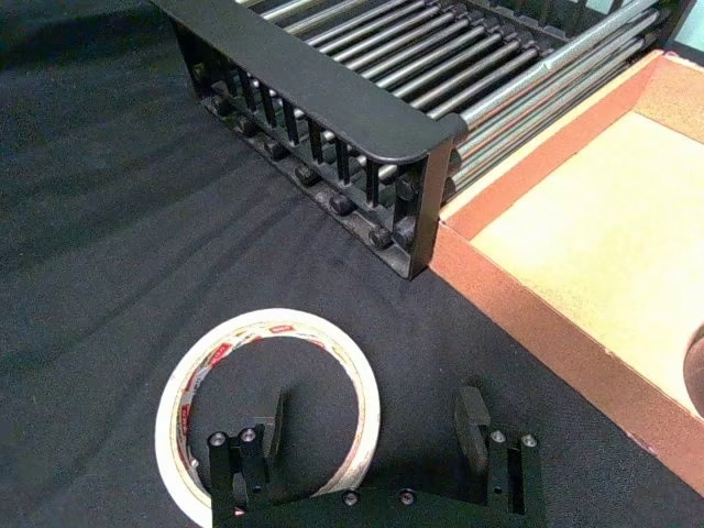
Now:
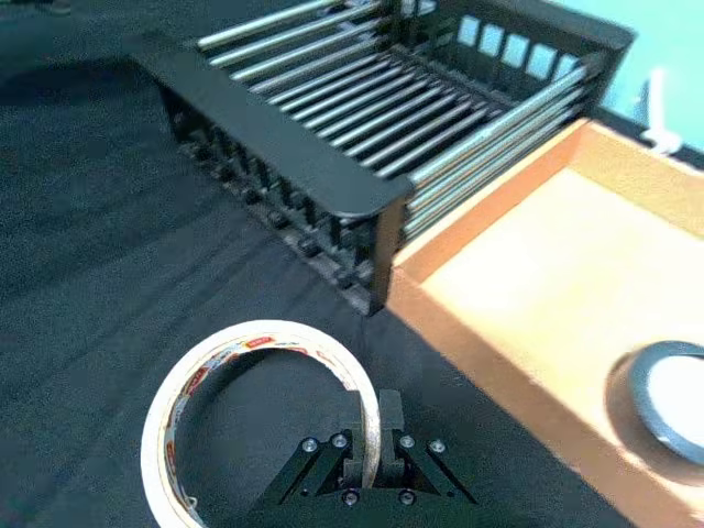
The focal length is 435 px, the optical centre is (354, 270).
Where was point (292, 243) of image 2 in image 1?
[323, 201]
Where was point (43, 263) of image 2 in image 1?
[63, 227]
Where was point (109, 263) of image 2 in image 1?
[130, 226]
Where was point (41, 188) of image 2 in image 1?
[59, 150]
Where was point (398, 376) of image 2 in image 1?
[445, 347]
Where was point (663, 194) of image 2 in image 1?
out of view
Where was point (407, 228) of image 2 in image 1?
[455, 178]
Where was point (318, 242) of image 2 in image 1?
[352, 198]
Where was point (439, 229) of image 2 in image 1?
[490, 179]
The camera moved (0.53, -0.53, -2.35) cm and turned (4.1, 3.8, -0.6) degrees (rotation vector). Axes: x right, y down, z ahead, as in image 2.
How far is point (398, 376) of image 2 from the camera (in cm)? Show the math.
Same point in image 1: (445, 347)
Lens distortion: small
Without the rotation = (445, 347) rotated by (-4.1, -3.8, 0.6) degrees = (415, 379)
Shift in x = 415 − 398 = 17 px
Pixels from centre = 415 − 354 = 61 px
Depth = (focal length × move right − pixels from centre × move ahead) ÷ shift = (435 × 0.53 − 61 × (-2.35)) ÷ 17 = (230.55 − (-143.35)) ÷ 17 = 373.9 ÷ 17 = 22.0 cm
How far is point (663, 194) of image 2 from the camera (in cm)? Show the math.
Same point in image 1: out of view, so can't triangulate
Depth ≈ 29.0 cm
